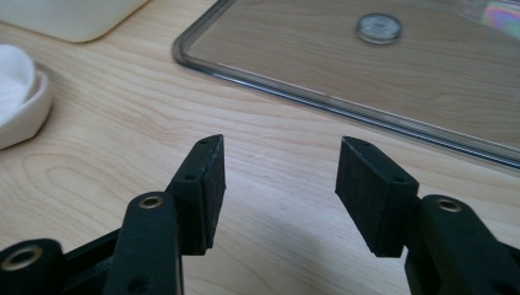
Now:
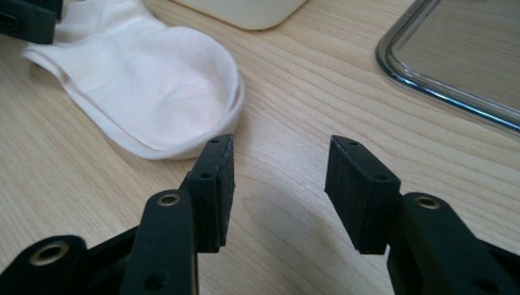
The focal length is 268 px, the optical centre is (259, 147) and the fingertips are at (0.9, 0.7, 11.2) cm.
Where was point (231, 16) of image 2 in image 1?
[56, 32]
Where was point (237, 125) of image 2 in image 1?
[47, 116]
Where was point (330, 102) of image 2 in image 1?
[131, 89]
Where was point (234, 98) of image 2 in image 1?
[31, 91]
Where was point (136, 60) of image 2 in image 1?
out of view
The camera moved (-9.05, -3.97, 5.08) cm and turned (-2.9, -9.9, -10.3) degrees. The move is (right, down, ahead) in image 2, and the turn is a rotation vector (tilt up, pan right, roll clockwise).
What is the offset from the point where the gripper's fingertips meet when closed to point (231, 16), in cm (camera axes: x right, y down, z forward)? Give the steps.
Same point in image 1: (56, 32)
Lens distortion: small
With the camera's turn undone = (56, 32) rotated by (2.9, 9.9, 10.3) degrees = (139, 0)
Parallax in x = 139 - 231 = -92 px
Pixels from centre = 139 - 259 = -120 px
Depth = (focal length · move right - pixels from centre · move ahead) / parallax = (268 · (-9.05) - (-120) · 5.08) / (-92) = (-2425.4 - (-609.6)) / (-92) = -1815.8 / (-92) = 19.7 cm
Right of the camera = (x - centre x) · depth / focal length = (231 - 259) · 19.7 / 268 = -2.1 cm
Down from the camera = (y - centre y) · depth / focal length = (16 - 147) · 19.7 / 268 = -9.6 cm
From the fingertips = (right, down, depth) - fingertips = (-2.1, -9.6, 19.7) - (0.9, 0.7, 11.2) = (-3.0, -10.3, 8.5) cm
Is that point where the fingertips would close? no
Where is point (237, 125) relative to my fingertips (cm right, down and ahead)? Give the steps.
Same point in image 1: (47, 116)
Lens distortion: small
With the camera's turn undone = (47, 116) rotated by (2.9, 9.9, 10.3) degrees = (121, 76)
Parallax in x = 121 - 237 = -116 px
Pixels from centre = 121 - 259 = -138 px
Depth = (focal length · move right - pixels from centre · move ahead) / parallax = (268 · (-9.05) - (-138) · 5.08) / (-116) = (-2425.4 - (-701.04)) / (-116) = -1724.36 / (-116) = 14.9 cm
Right of the camera = (x - centre x) · depth / focal length = (237 - 259) · 14.9 / 268 = -1.2 cm
Down from the camera = (y - centre y) · depth / focal length = (125 - 147) · 14.9 / 268 = -1.2 cm
From the fingertips = (right, down, depth) - fingertips = (-1.2, -1.2, 14.9) - (0.9, 0.7, 11.2) = (-2.1, -1.9, 3.7) cm
Is that point where the fingertips would close? no
